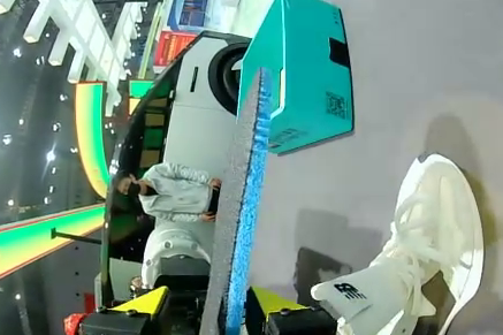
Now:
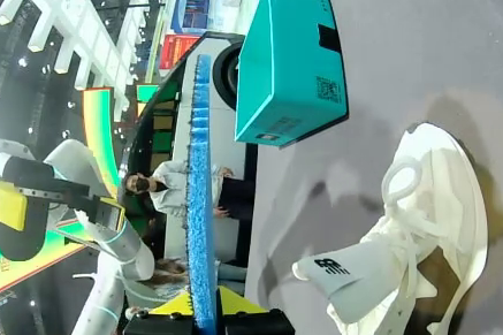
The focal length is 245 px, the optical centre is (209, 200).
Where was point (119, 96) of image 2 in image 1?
[111, 90]
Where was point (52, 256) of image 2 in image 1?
[39, 249]
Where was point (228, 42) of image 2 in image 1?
[225, 42]
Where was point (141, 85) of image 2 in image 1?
[133, 81]
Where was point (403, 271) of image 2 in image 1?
[409, 293]
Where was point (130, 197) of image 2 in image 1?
[121, 196]
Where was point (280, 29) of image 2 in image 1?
[292, 40]
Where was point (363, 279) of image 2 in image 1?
[376, 303]
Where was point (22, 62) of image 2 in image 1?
[17, 52]
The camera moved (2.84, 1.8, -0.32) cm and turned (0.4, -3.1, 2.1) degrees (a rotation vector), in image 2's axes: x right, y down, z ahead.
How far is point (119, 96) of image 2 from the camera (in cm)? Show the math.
Same point in image 1: (111, 90)
Lens distortion: too large to triangulate
Depth ≈ 607.9 cm
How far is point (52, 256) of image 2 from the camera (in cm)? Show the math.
Same point in image 1: (39, 249)
Lens distortion: too large to triangulate
Depth ≈ 541.8 cm
